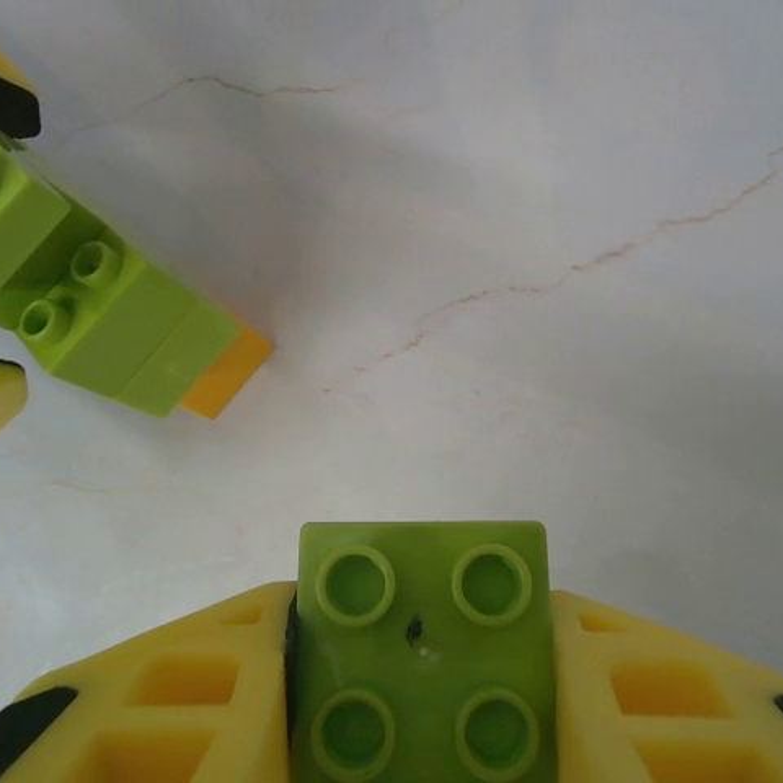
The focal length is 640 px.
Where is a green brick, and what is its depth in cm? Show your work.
Location: (97, 327)
Edge pixels: (52, 374), (148, 263)
Size in the image = sqrt((148 - 52)^2 + (374 - 263)^2) = 147 px
Physical size ≈ 3.1 cm
Depth = focal length * physical size / size in the image = 640 * 3.1 / 147 = 13.5 cm
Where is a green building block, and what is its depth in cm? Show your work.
Location: (423, 653)
Edge pixels: (292, 652), (552, 652)
Size in the image = 552 - 292 = 260 px
Physical size ≈ 3.0 cm
Depth = focal length * physical size / size in the image = 640 * 3.0 / 260 = 7.4 cm
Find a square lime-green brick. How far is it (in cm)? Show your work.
Location: (209, 330)
Edge pixels: (141, 409), (224, 311)
Size in the image = sqrt((224 - 141)^2 + (409 - 311)^2) = 128 px
Physical size ≈ 3.2 cm
Depth = focal length * physical size / size in the image = 640 * 3.2 / 128 = 16.0 cm
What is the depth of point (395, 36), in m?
0.233
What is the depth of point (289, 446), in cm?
19.7
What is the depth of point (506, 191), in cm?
20.1
